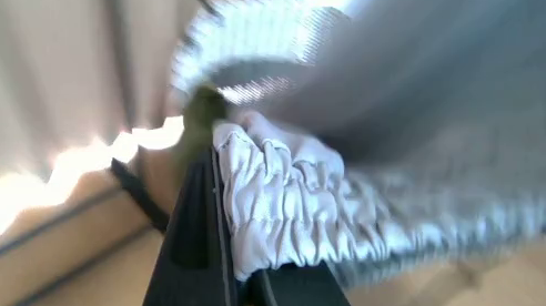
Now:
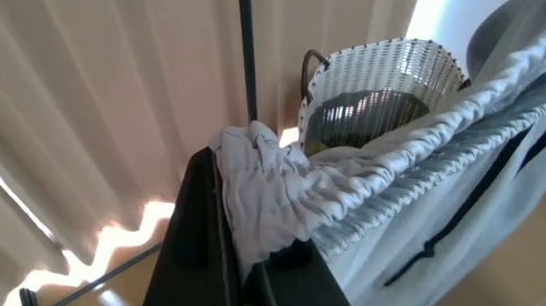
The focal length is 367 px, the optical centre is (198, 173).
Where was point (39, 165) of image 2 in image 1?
out of view
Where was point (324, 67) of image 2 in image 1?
[218, 21]
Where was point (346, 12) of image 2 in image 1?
out of view
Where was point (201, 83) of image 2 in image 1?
[74, 33]
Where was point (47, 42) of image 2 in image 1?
out of view
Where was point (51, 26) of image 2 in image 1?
out of view
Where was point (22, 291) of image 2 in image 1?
out of view
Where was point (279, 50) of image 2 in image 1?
[171, 8]
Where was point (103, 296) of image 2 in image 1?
out of view
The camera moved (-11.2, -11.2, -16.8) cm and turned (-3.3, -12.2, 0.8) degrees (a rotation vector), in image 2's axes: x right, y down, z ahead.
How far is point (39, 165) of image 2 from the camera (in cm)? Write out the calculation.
Match in image 1: out of view, so can't triangulate
Estimated depth ≈ 91.0 cm
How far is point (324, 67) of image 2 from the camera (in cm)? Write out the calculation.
Match in image 1: (218, 21)
Lens distortion: small
With the camera's turn undone = (218, 21) rotated by (3.3, 12.2, -0.8) degrees = (298, -11)
Shift in y = -11 − 67 = -78 px
Pixels from centre = -11 − 173 = -184 px
Depth = (focal length × move down − pixels from centre × move ahead) / shift = (367 × (-11.2) − (-184) × (-16.8)) / (-78) = (-4110.4 − 3091.2) / (-78) = -7201.6 / (-78) = 92.3 cm
